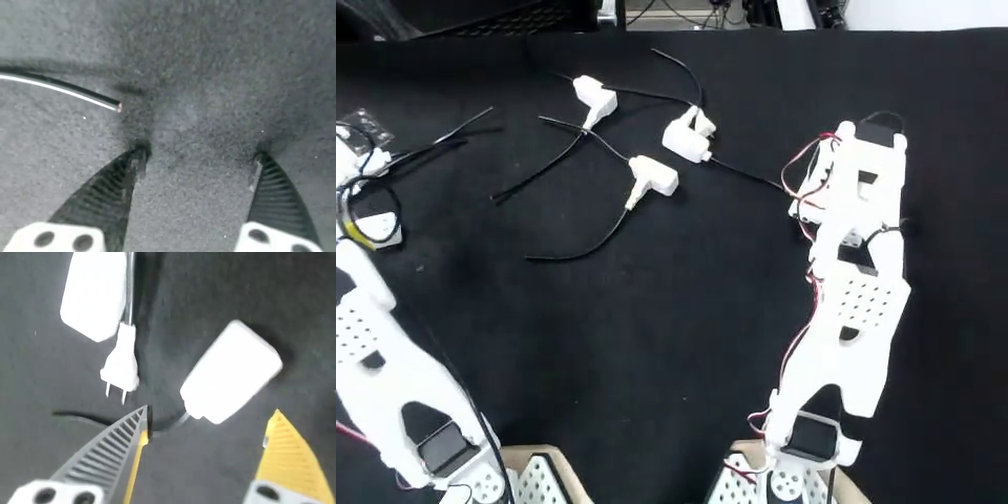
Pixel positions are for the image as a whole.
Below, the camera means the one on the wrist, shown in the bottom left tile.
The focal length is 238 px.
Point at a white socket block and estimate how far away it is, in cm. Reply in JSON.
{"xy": [231, 381], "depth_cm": 12.4}
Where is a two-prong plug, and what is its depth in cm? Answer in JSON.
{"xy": [121, 364], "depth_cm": 15.3}
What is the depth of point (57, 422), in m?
0.21
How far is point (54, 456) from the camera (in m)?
0.22
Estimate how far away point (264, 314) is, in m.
0.12
